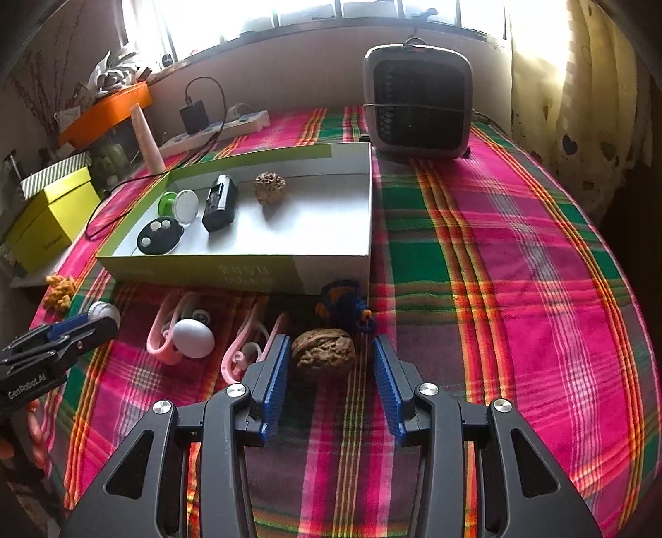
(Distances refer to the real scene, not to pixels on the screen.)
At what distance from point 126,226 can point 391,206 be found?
257 mm

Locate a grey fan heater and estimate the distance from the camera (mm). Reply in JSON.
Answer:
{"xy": [418, 104], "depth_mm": 199}

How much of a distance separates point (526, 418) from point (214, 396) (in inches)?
5.65

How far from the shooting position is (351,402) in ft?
0.363

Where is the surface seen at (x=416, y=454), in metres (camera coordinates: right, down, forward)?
(0.039, 0.079, 0.089)

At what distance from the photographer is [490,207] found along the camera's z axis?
188 mm

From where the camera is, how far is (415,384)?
8.0 centimetres

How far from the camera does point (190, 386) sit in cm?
12.1

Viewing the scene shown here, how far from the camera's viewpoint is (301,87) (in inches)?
17.78

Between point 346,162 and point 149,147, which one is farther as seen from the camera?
point 149,147

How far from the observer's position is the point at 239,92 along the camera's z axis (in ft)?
1.496

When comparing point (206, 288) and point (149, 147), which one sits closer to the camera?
point (206, 288)

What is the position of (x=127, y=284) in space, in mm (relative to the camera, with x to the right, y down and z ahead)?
(-186, 6, 181)

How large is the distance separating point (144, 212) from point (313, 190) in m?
0.188

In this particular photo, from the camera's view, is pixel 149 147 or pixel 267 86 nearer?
pixel 149 147

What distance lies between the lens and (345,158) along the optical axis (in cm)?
22.1

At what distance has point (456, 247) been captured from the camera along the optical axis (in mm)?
162

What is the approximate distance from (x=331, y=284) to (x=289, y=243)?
65 millimetres
